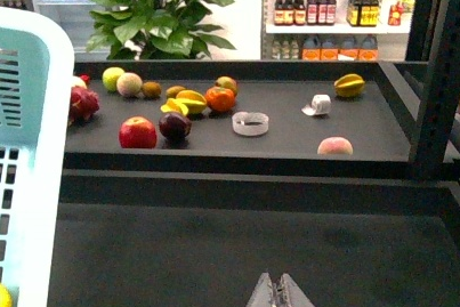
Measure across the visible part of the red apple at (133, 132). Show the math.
Actual size ≈ 8.8 cm
Edge pixels: (119, 132), (155, 132)
Size in pixels = 155 − 119 = 36 px
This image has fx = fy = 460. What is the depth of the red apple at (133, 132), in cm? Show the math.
Depth = focal length × actual size ÷ size in pixels = 460 × 8.8 ÷ 36 = 112.4 cm
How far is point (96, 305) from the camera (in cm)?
69.9
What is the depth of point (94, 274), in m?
0.758
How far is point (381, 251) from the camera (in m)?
0.790
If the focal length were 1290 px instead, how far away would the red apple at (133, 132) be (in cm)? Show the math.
Depth = focal length × actual size ÷ size in pixels = 1290 × 8.8 ÷ 36 = 315.3 cm
